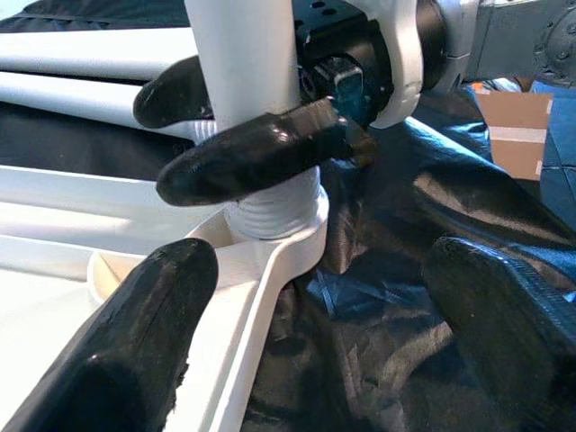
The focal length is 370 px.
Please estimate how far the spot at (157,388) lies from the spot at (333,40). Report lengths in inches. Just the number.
5.2
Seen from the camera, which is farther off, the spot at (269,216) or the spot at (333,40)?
spot at (269,216)
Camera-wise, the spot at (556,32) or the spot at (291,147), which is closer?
spot at (291,147)
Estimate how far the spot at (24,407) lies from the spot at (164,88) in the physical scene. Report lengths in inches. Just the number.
6.3
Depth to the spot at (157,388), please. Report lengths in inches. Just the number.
2.6
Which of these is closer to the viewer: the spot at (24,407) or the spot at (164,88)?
spot at (24,407)
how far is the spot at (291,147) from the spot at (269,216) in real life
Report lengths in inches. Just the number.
2.2
